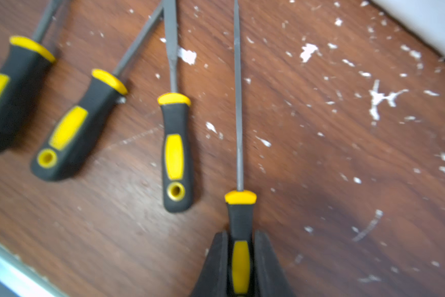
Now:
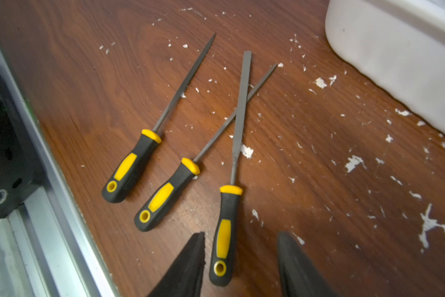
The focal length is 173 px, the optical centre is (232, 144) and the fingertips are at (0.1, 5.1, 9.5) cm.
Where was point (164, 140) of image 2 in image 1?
[61, 57]
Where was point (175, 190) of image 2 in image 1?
[92, 117]
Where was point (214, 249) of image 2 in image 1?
[164, 171]
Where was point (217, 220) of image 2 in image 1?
[162, 139]
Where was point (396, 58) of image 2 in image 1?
out of view
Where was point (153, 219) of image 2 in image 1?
[64, 160]
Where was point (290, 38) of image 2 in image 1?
out of view
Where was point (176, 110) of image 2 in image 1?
[71, 14]
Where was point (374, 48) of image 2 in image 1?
out of view
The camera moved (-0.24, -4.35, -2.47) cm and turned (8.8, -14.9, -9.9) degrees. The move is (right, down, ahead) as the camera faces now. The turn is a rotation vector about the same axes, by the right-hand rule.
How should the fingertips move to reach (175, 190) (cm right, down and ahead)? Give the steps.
Same point in image 1: (92, 117)
Lens distortion: small
Corrected for the turn = (92, 117) rotated by (-8.8, 14.9, 9.9) degrees = (160, 129)
Shift in y = 129 - 190 = -61 px
Pixels from centre = 129 - 144 = -15 px
Depth = (focal length × move down - pixels from centre × move ahead) / shift = (173 × (-4.35) - (-15) × (-2.47)) / (-61) = (-752.55 - 37.05) / (-61) = -789.6 / (-61) = 12.9 cm
Right of the camera ≈ -4.3 cm
Down from the camera ≈ 3.2 cm
Offset = (right, down, depth) - fingertips = (-4.3, 3.2, 12.9) - (0.1, 5.1, 9.5) = (-4.4, -1.9, 3.4) cm
Between the fingers? no
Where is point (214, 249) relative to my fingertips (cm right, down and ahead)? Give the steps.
Same point in image 1: (164, 171)
Lens distortion: small, but non-square pixels can throw off triangulation
Depth by eye ≈ 11.7 cm
Right of the camera ≈ -1.2 cm
Down from the camera ≈ 6.7 cm
Offset = (right, down, depth) - fingertips = (-1.2, 6.7, 11.7) - (0.1, 5.1, 9.5) = (-1.3, 1.6, 2.2) cm
Between the fingers? no
